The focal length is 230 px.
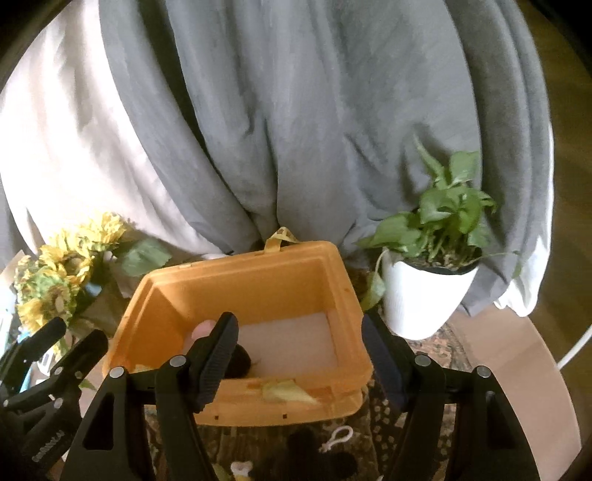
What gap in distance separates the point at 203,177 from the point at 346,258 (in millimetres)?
293

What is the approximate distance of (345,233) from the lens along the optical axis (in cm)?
37.8

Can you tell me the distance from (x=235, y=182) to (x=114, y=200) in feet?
0.74

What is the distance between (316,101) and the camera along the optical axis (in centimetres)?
22.4

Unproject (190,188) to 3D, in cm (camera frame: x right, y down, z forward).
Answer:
(-16.3, -9.9, 30.3)

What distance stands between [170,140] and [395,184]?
0.35 meters

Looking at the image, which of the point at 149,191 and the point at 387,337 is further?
the point at 149,191

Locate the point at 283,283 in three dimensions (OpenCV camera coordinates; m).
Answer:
(-0.023, 0.042, 0.325)

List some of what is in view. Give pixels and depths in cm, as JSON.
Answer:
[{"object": "potted plant", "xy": [426, 292], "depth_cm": 23.7}]

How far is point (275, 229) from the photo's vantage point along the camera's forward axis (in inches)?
15.37

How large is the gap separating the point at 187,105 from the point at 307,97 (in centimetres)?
17.4

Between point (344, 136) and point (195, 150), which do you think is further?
point (344, 136)

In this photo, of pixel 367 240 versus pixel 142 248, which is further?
pixel 142 248

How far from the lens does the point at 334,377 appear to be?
6.23 inches

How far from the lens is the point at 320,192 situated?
12.05 inches

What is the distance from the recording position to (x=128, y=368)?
192mm

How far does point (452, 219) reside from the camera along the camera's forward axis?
0.636ft

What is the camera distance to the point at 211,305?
0.34 metres
